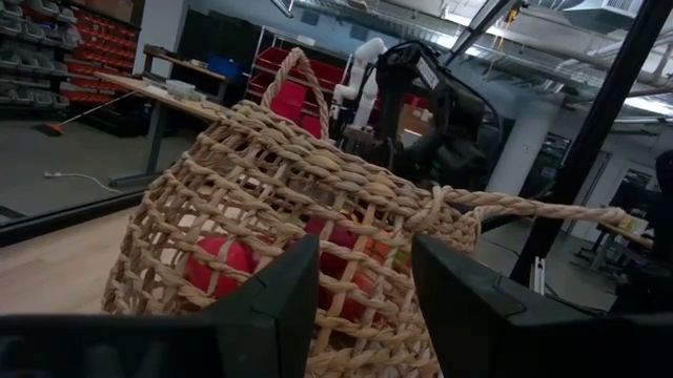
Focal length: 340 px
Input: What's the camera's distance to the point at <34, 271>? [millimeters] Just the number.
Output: 356
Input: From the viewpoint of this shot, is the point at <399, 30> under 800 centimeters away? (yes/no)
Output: yes
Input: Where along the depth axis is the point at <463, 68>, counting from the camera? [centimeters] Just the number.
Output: 453.8
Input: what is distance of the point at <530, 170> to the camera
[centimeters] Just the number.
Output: 447.3
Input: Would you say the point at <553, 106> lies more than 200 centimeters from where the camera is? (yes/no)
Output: yes
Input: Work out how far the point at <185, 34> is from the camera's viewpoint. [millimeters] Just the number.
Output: 4351
